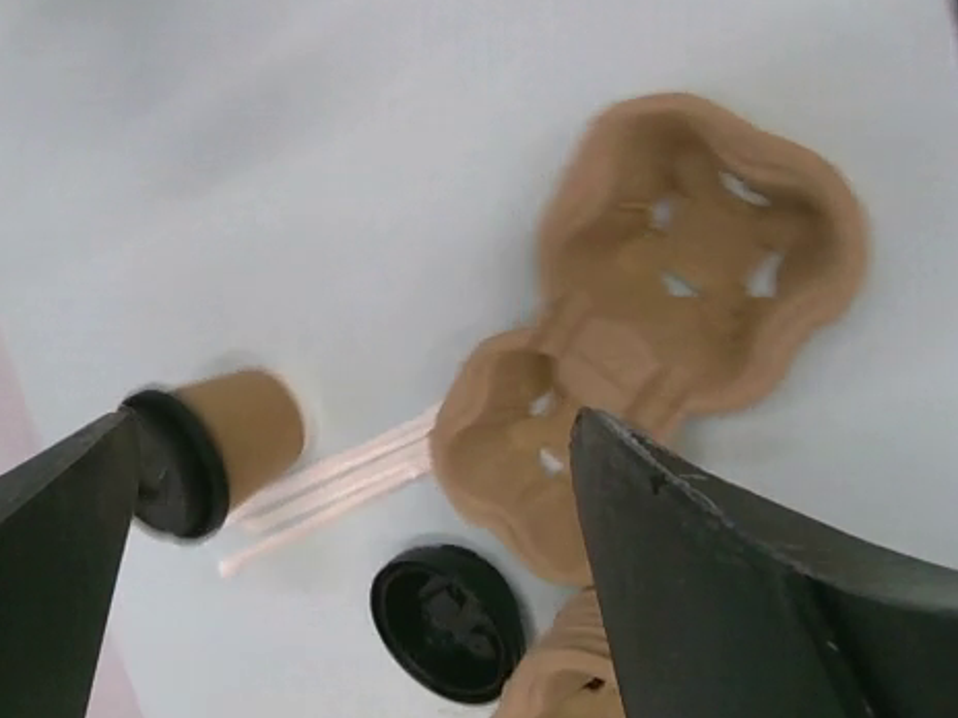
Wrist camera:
Would you say the loose black lid at <449, 619> is less than 20 centimetres from the gripper's fingertips? no
The pulp cup carrier at <665, 310>, left of the hand or right of it? right
Let me know the depth of the pulp cup carrier at <665, 310>. Use centimetres. Roughly is fine. 31 centimetres
